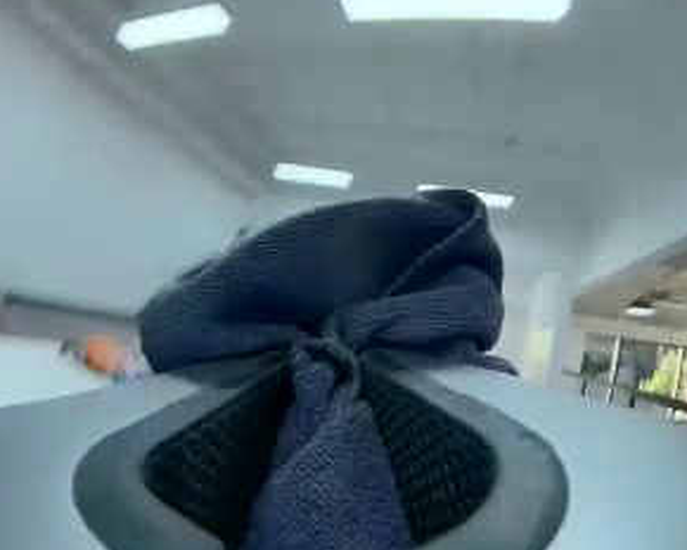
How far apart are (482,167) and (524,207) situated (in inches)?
37.54

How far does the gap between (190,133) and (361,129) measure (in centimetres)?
249.6

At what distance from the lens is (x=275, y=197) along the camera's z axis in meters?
6.40

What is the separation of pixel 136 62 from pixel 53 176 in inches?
65.13

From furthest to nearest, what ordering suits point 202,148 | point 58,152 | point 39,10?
1. point 202,148
2. point 58,152
3. point 39,10

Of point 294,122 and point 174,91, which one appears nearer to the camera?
point 174,91

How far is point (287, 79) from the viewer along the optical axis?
403.4 centimetres

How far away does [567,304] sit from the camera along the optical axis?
489.6 cm

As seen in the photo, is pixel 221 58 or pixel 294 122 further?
pixel 294 122

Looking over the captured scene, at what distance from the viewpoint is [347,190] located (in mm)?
6056

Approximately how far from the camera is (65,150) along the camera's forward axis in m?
3.21

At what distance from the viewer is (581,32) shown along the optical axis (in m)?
2.25

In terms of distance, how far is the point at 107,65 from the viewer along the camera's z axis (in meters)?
2.98

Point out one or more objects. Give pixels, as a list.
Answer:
- cloth (330, 371)

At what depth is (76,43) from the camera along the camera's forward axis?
8.519 ft

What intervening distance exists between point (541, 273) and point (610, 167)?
1922mm

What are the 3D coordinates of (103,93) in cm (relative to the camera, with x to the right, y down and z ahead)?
(-288.3, -199.0, 332.3)

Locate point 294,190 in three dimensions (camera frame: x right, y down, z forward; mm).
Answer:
(-891, -1513, 6339)
